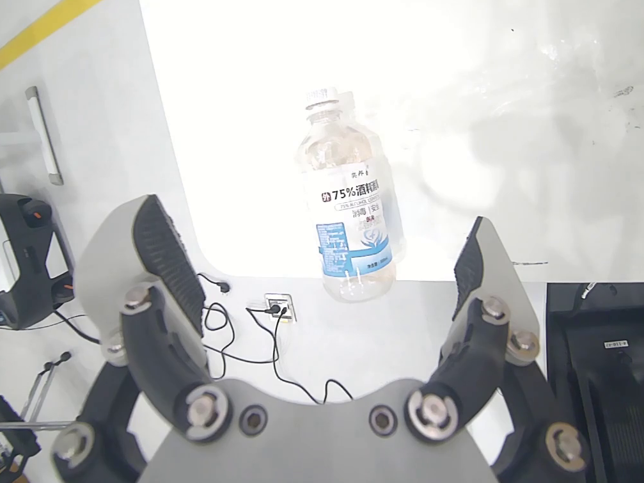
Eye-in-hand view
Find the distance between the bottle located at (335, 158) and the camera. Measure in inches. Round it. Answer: Approximately 10 inches.
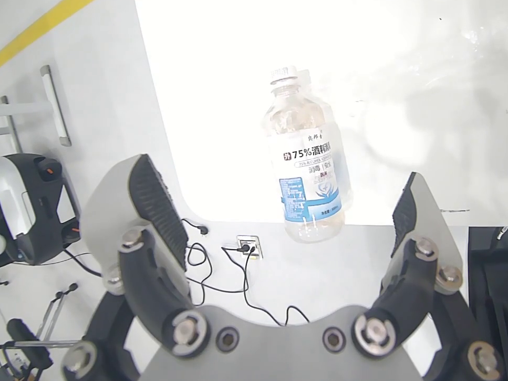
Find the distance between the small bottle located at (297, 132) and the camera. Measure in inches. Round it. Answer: Approximately 10 inches.
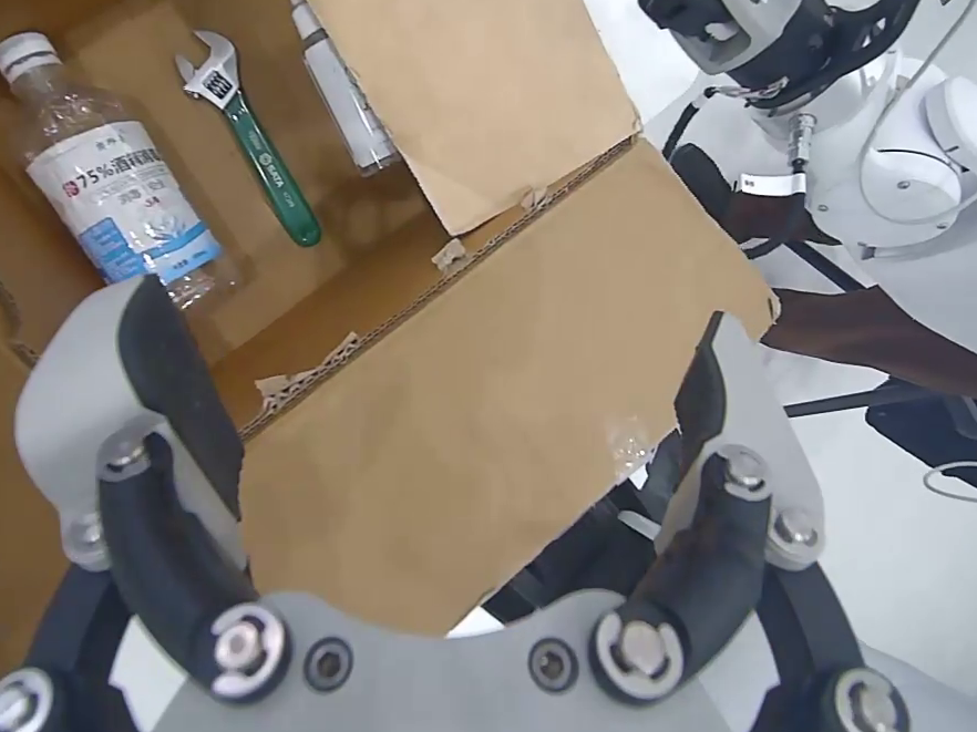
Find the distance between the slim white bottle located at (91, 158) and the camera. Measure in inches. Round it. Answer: Approximately 11 inches.
